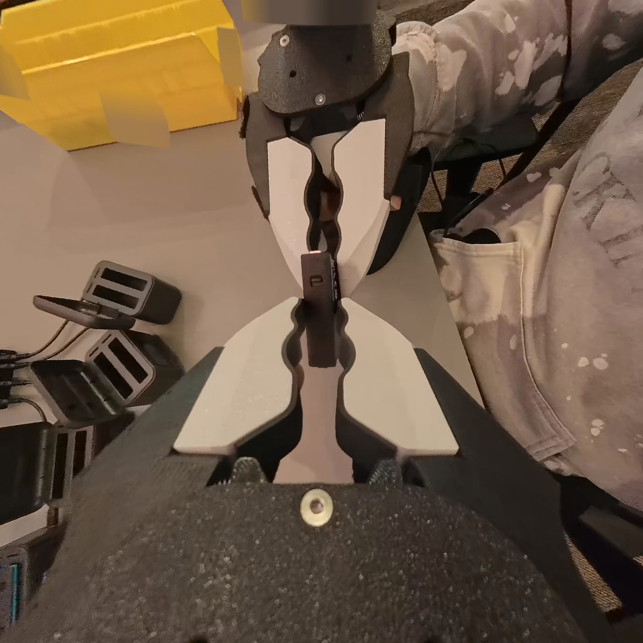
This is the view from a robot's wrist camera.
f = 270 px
Input: Tell me the distance from the camera to pixel [577, 309].
Options: 11.2 centimetres | 21.0 centimetres
Output: 21.0 centimetres
Input: Camera-wise, pixel [490, 73] or pixel [177, 290], which is closer?
Options: pixel [490, 73] | pixel [177, 290]
Output: pixel [490, 73]
Input: Tell me the distance from the camera to pixel [361, 392].
Options: 12.2 centimetres | 3.1 centimetres | 7.8 centimetres | 4.9 centimetres
Output: 7.8 centimetres
Input: What's the camera depth reading for pixel [197, 262]?
Options: 92.9 centimetres | 19.7 centimetres | 55.4 centimetres | 33.1 centimetres
Output: 33.1 centimetres
Input: How far apart are pixel [361, 392] and pixel [490, 73] in real space, point to point?
Options: 30.3 centimetres | 120.6 centimetres | 60.5 centimetres | 15.2 centimetres
Output: 30.3 centimetres
